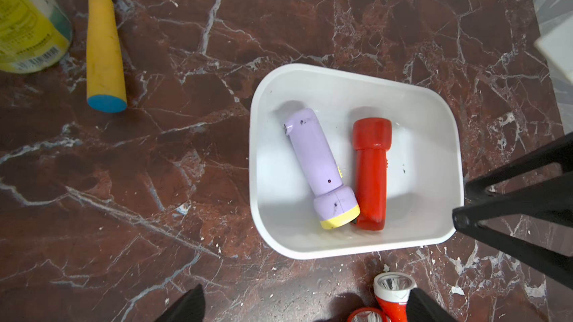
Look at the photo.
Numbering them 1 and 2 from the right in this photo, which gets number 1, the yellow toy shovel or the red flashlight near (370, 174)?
the red flashlight
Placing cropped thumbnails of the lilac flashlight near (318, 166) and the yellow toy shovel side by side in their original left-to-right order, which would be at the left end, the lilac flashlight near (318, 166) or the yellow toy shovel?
the yellow toy shovel
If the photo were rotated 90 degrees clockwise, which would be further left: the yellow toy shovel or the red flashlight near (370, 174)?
the red flashlight
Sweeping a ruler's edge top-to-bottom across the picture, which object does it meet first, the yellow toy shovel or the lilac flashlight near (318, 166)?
the yellow toy shovel
